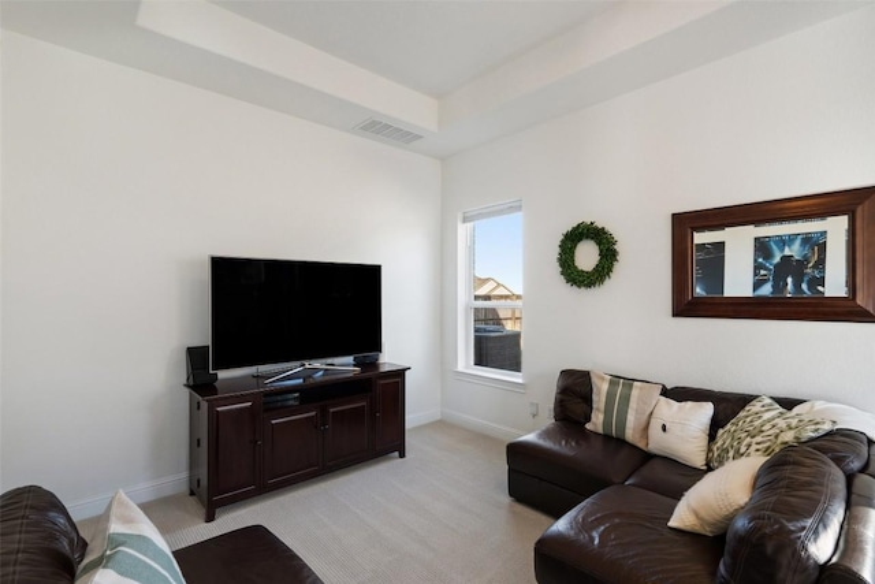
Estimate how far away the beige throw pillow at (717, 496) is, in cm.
158.1
